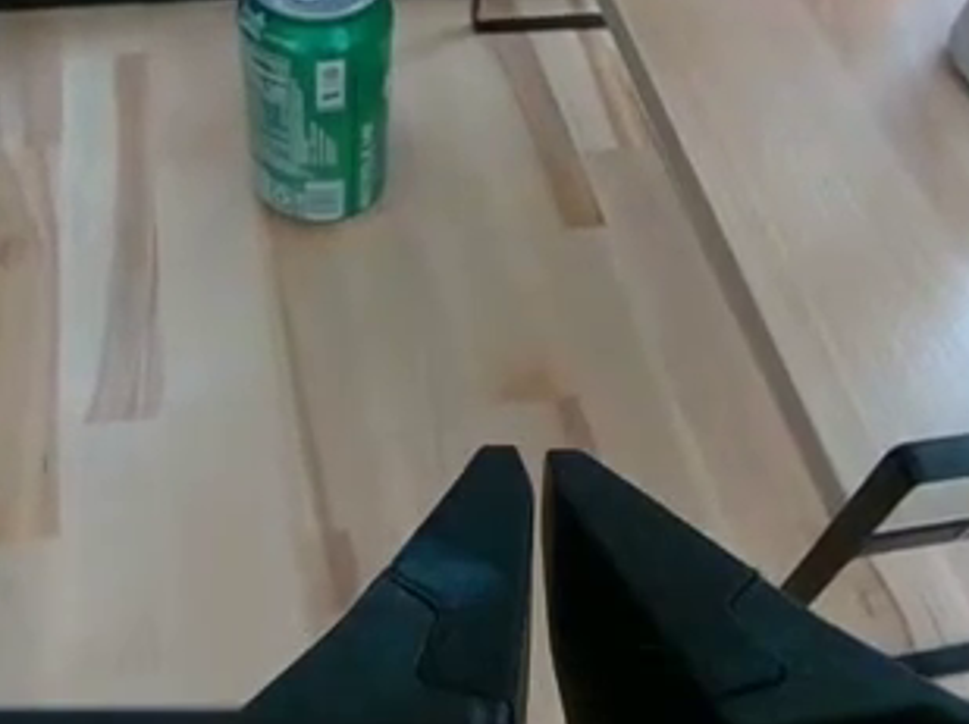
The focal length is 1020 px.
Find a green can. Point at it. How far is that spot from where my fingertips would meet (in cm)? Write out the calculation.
Where the fingertips would meet: pixel (556, 498), depth ≈ 10.9 cm
Green can: pixel (315, 1), depth ≈ 40.7 cm
Forward = object depth - fingertip depth = 40.7 - 10.9 = 29.8 cm
Right of the fingertips ≈ -6.7 cm
Down from the fingertips ≈ -14.8 cm
Straight-line distance = √(forward² + right² + down²) = √(29.8² + (-6.7)² + (-14.8)²) = 33.9 cm
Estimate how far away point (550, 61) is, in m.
0.59
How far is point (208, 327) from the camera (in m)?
0.46
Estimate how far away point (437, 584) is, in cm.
7.3
